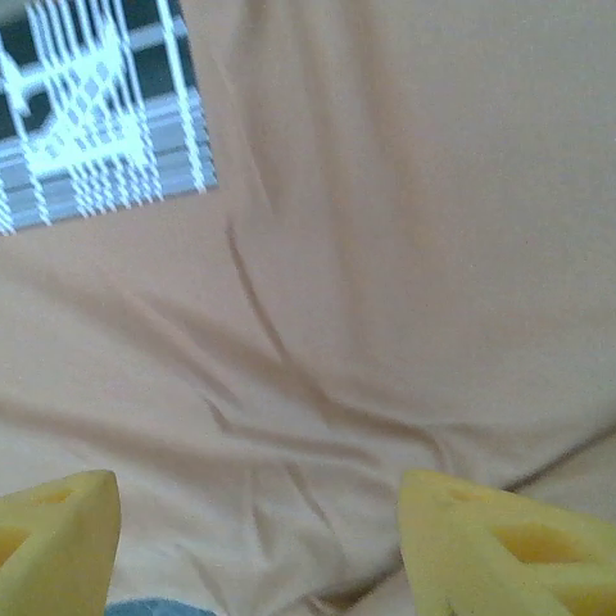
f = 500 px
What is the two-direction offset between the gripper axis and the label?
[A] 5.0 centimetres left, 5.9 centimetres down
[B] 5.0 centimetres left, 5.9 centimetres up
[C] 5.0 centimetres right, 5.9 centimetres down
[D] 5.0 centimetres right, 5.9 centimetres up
B
